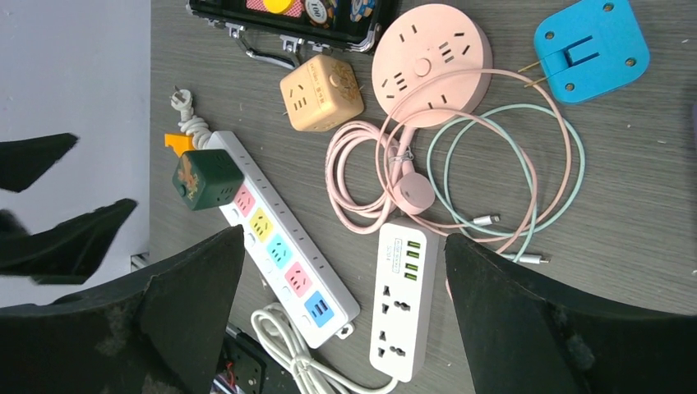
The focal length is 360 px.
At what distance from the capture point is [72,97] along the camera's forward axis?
0.58m

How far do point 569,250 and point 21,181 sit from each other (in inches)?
19.42

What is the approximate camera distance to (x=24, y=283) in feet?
1.96

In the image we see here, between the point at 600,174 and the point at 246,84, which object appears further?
the point at 246,84

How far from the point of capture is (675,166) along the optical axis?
0.24 m

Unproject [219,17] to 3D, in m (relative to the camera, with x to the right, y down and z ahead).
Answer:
(-0.158, -0.218, 0.425)

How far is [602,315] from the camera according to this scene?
61 mm

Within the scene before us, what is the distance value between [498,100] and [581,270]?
151mm

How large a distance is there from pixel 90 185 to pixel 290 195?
0.44 meters

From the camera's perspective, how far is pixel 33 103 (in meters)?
0.54

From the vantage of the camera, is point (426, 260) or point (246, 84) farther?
point (246, 84)

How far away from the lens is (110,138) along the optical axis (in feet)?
2.12

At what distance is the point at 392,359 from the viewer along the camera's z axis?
35.4 cm

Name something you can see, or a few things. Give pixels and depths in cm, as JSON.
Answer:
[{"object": "plug", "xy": [206, 179], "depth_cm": 40.3}]

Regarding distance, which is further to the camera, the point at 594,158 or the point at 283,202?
the point at 283,202

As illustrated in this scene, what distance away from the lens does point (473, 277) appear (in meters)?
0.12

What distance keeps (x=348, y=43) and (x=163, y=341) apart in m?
0.30

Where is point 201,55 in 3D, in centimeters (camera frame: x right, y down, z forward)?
(-21.6, -20.8, 51.3)
